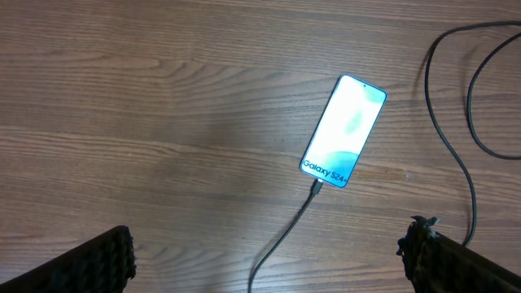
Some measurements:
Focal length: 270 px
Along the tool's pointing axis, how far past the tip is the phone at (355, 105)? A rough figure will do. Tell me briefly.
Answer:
12 in ahead.
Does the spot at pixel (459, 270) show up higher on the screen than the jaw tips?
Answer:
No.
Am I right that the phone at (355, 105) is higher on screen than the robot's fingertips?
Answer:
Yes.
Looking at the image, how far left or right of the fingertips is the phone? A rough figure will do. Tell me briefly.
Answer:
It comes to 5 in right.
